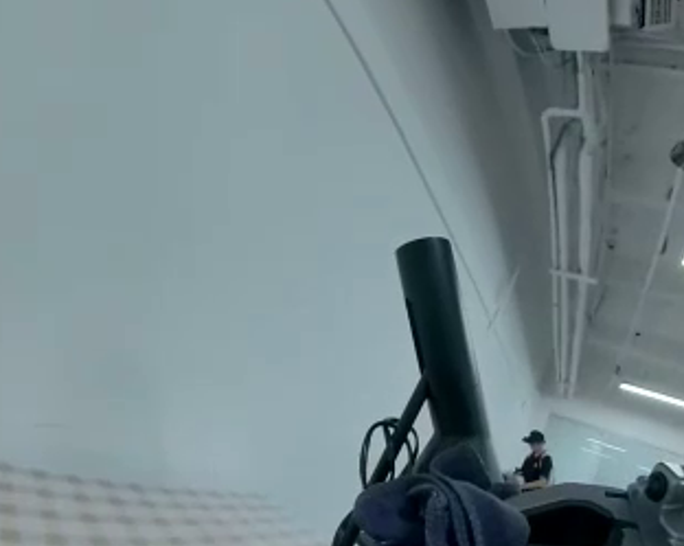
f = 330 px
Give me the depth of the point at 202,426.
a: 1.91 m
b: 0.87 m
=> b
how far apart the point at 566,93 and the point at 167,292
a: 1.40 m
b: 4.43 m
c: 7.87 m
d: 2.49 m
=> d
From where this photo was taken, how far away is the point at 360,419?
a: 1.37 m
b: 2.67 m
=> a
